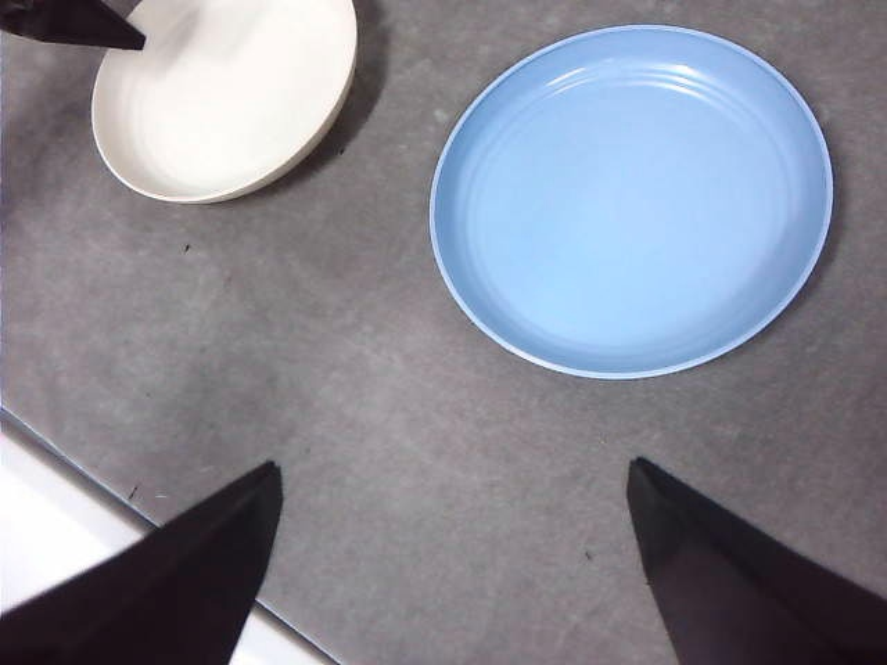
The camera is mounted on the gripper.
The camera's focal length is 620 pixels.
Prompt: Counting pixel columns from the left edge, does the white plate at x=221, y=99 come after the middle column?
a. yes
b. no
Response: b

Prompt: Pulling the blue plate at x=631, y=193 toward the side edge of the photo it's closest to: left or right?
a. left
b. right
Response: b

